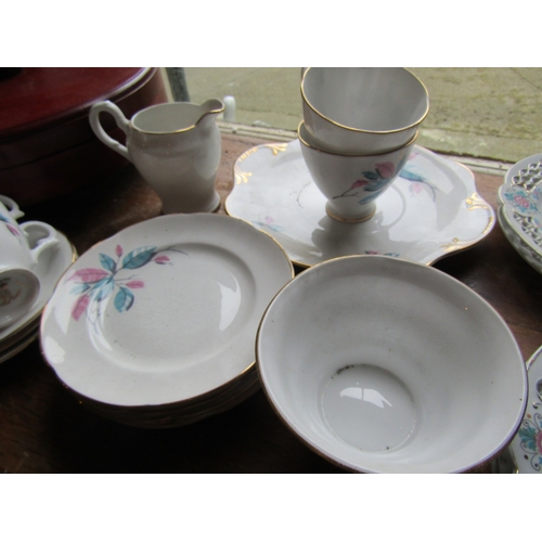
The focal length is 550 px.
Q: the teacup foot at pixel <351, 218> further from lens than the stack of tea plates at pixel <164, 318>
Yes or no?
A: yes
Q: Find the distance between the bowl interior at pixel <391, 366> and the camera. Round it.
A: roughly 32 cm
Q: From where this photo was taken, how far away is point <348, 345>? Round it.
A: roughly 33 cm
Q: How far apart, point to point, are the teacup foot at pixel <351, 218> and point <348, 345>? Round it.
A: roughly 11 cm
Q: Is the gap between the camera and point <236, 417> smaller than 50 cm? Yes or no?
A: yes
Q: Camera distance of point <113, 368>? Round it.
A: roughly 31 cm
